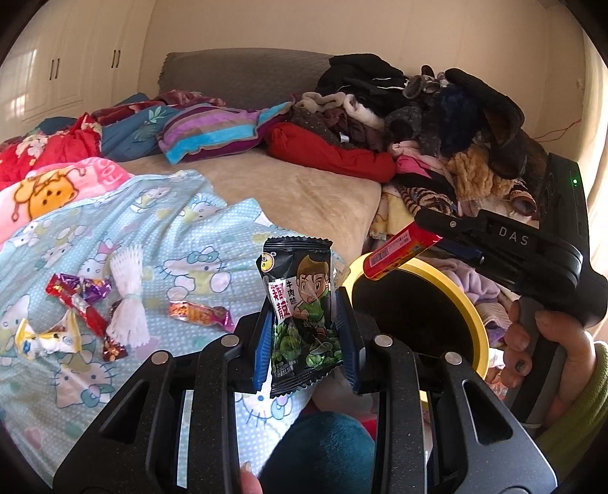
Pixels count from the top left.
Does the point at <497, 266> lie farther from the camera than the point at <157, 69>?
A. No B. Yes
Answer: A
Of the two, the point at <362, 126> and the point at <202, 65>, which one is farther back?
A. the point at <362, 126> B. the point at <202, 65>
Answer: B
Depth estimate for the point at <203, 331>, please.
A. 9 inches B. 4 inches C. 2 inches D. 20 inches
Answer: A
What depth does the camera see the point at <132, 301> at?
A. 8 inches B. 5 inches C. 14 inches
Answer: A
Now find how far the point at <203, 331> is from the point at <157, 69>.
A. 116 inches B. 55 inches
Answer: A
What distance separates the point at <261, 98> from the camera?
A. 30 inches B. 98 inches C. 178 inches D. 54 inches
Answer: D
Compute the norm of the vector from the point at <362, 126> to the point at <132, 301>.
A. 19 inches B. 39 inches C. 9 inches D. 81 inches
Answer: B
